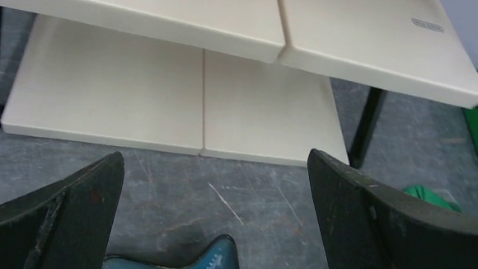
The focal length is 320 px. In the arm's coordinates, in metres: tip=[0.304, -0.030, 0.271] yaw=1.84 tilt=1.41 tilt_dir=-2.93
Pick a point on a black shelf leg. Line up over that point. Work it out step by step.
Black shelf leg: at (376, 96)
Going straight down, the gripper lands at: (138, 244)
Error right in the picture ~ 0.311 m
Error up in the picture ~ 0.211 m
Picture right, in the arm's axes = (cos(yaw), sin(yaw)) = (cos(1.84), sin(1.84)) = (-0.266, 0.964)
Picture up, in the arm's axes = (-sin(yaw), cos(yaw)) = (-0.964, -0.266)
Move = error right * picture right + error up * picture up = 0.311 * (-0.266, 0.964) + 0.211 * (-0.964, -0.266) = (-0.286, 0.244) m
Goal = tip + move = (0.304, -0.030) + (-0.286, 0.244) = (0.018, 0.214) m
Length of the move = sqrt((-0.286)**2 + 0.244**2) = 0.376 m
Already lined up (within 0.02 m)? 0.376 >= 0.02, so no
